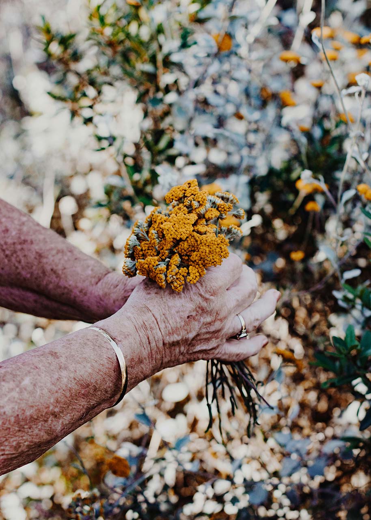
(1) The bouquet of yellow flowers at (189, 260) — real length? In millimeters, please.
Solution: A ruler laid along the bouquet of yellow flowers at (189, 260) would read about 226 mm.
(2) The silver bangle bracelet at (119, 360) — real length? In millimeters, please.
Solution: A ruler laid along the silver bangle bracelet at (119, 360) would read about 58 mm.
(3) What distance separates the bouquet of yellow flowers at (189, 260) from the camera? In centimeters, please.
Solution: The bouquet of yellow flowers at (189, 260) appears at a camera distance of 49.4 cm.
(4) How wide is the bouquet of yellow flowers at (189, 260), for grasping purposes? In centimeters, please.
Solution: From the image, the width of the bouquet of yellow flowers at (189, 260) is estimated at 10.7 cm.
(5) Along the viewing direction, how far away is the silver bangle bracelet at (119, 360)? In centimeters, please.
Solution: The silver bangle bracelet at (119, 360) is at a depth of 47.4 cm.
